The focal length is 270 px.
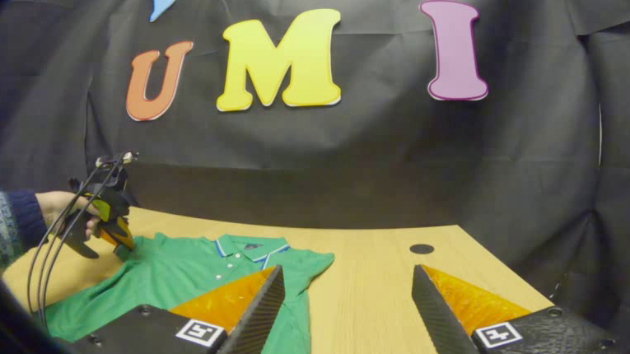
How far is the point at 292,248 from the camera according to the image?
1.847ft

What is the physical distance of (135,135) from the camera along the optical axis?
73.2 centimetres

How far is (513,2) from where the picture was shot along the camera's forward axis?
41.2 cm

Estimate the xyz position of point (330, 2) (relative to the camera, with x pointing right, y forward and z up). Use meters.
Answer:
(0.024, 0.581, 0.548)

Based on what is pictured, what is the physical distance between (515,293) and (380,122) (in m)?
0.48

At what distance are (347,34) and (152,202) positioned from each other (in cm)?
83.4

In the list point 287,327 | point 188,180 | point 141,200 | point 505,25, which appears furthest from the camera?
point 141,200

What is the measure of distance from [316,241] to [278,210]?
0.15 metres

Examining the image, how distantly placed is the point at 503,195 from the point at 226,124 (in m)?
0.74

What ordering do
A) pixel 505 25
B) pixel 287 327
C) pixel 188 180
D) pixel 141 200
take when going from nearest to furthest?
pixel 287 327
pixel 505 25
pixel 188 180
pixel 141 200

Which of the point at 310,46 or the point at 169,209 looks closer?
the point at 310,46

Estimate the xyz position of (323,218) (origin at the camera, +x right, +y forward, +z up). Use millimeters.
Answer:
(20, 677, -123)

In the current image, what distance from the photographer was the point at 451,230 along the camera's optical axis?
0.58 meters

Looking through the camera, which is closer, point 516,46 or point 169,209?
point 516,46

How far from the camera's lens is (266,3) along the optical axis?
2.060ft

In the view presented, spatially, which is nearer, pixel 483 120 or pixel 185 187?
pixel 483 120

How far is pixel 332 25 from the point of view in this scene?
1.909ft

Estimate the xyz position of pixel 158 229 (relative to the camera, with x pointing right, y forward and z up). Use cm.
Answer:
(-44.2, 63.2, -17.3)

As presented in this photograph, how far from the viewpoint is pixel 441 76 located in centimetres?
50.5

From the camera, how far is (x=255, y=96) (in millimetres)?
647

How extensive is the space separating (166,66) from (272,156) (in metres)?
0.54

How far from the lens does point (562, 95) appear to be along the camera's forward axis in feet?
1.36

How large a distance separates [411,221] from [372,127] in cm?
29.1
